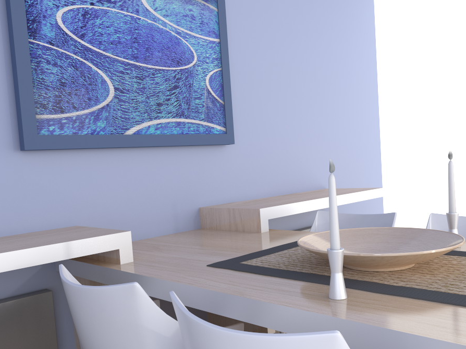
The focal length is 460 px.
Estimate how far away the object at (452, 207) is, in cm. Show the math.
Opposite edges: (448, 153), (456, 234)
Actual size ≈ 29.2 cm
Size in pixels = √((456 − 448)² + (234 − 153)²) = 81 px
Depth = focal length × actual size / size in pixels = 460 × 29.2 / 81 = 165.8 cm
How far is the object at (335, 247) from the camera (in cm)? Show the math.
Opposite edges: (332, 161), (335, 299)
Actual size ≈ 34.3 cm
Size in pixels = √((335 − 332)² + (299 − 161)²) = 138 px
Depth = focal length × actual size / size in pixels = 460 × 34.3 / 138 = 114.3 cm
